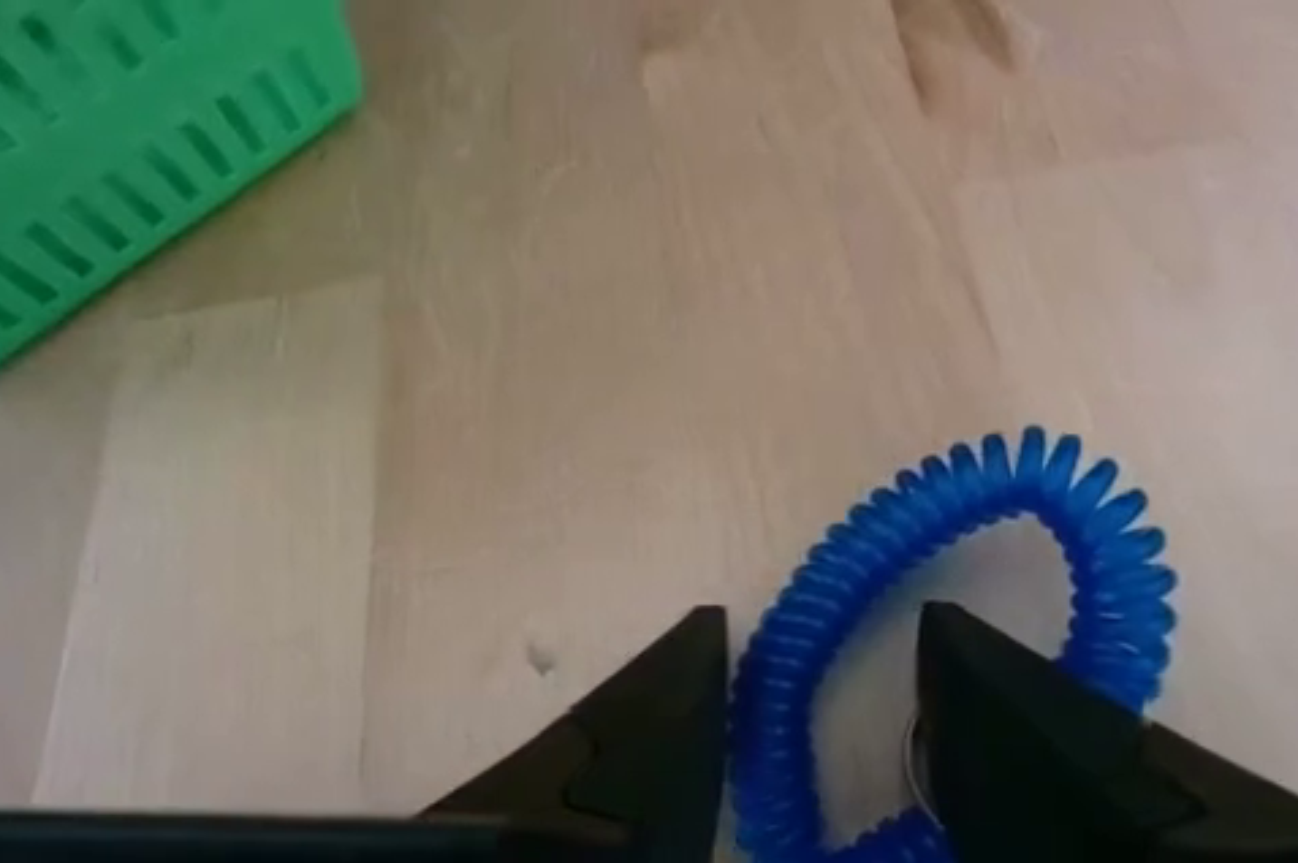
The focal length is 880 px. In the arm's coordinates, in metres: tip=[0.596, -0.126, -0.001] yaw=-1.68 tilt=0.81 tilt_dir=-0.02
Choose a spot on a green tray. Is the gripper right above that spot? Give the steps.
Green tray: at (66, 120)
Going straight down, the gripper lands at: (802, 650)
Gap right in the image ≈ -0.111 m
Gap up in the image ≈ 0.081 m
Image right, in the arm's axes = (cos(yaw), sin(yaw)) = (cos(-1.68), sin(-1.68)) = (-0.109, -0.994)
Image up, in the arm's axes = (-sin(yaw), cos(yaw)) = (0.994, -0.109)
Move = gap right · image right + gap up · image up = -0.111 · (-0.109, -0.994) + 0.081 · (0.994, -0.109) = (0.093, 0.102) m
Target = tip + move = (0.596, -0.126) + (0.093, 0.102) = (0.689, -0.024) m
Length of the move = √(0.093² + 0.102²) = 0.138 m
Lined up (within 0.02 m)? 0.138 ≥ 0.02, so no
